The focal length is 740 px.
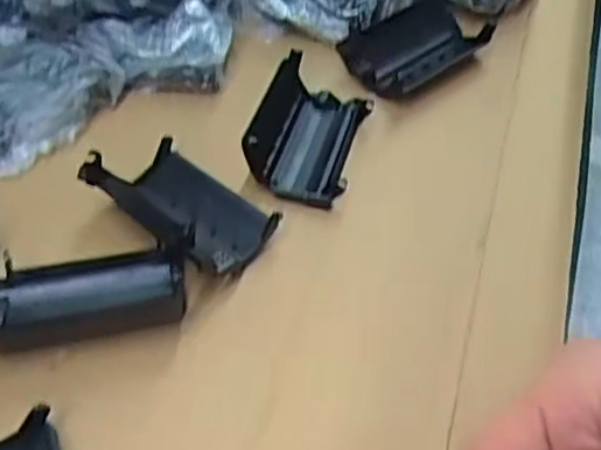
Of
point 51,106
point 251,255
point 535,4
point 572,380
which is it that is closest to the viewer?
point 572,380

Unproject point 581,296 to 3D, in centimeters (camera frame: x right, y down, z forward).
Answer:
(11.5, 2.9, 30.0)

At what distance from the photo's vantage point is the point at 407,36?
0.39 m

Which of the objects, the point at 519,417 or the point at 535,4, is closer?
the point at 519,417

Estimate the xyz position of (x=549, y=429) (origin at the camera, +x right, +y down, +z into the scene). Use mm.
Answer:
(66, 54, 194)

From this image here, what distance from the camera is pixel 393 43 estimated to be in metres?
0.38

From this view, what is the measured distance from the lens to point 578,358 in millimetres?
205

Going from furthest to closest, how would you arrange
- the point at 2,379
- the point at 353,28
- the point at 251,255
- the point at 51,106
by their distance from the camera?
the point at 353,28 → the point at 51,106 → the point at 251,255 → the point at 2,379

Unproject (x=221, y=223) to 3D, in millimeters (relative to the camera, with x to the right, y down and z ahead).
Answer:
(-32, -1, 306)

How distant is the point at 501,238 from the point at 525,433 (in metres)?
0.15

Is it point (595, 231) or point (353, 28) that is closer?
point (595, 231)

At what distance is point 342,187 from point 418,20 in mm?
126

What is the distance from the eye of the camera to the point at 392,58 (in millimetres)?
381

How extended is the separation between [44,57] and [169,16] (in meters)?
0.06

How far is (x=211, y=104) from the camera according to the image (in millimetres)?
377

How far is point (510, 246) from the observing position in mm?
325

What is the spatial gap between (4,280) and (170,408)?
3.14 inches

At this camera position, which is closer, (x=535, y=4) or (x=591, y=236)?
(x=591, y=236)

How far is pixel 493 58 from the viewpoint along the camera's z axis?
1.272ft

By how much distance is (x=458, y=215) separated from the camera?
33.5 centimetres

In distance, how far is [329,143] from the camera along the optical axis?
34.8cm

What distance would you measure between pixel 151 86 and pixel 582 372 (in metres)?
0.25

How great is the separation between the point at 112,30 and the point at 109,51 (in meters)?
0.01
